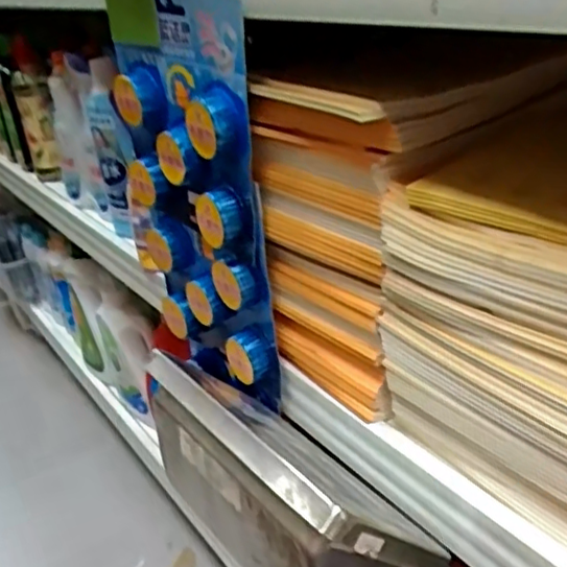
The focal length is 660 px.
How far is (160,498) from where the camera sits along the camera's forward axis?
1.319 metres

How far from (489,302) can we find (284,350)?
0.846ft

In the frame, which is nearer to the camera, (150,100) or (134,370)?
(150,100)

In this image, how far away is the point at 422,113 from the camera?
44.7cm

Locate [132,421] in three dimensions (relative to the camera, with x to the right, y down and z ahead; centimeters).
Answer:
(-31.0, 28.2, 136.9)

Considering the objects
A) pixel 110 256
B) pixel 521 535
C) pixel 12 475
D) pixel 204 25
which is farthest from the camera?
pixel 12 475

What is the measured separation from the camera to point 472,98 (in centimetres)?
48.0

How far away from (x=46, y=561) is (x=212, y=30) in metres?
1.098

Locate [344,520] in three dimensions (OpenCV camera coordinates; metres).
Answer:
(0.034, 0.133, 0.375)

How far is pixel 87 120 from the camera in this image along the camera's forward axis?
0.943 metres

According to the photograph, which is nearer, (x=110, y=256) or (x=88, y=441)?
(x=110, y=256)

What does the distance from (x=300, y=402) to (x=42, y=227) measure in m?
1.121

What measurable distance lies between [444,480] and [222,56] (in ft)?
1.198

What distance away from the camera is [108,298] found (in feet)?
4.172

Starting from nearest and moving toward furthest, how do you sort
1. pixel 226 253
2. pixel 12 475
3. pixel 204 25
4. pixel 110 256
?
pixel 204 25, pixel 226 253, pixel 110 256, pixel 12 475

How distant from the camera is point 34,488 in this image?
147.9 cm

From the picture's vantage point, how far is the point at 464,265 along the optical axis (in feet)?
1.338

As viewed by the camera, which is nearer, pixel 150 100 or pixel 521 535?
pixel 521 535

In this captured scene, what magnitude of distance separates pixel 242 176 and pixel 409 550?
0.309m

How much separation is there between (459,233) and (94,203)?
823 millimetres

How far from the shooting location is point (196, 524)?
126.0cm

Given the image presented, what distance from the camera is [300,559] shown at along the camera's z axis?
0.404 m

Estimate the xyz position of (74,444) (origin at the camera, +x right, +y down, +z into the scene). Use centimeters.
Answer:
(-48.7, 37.5, 156.5)
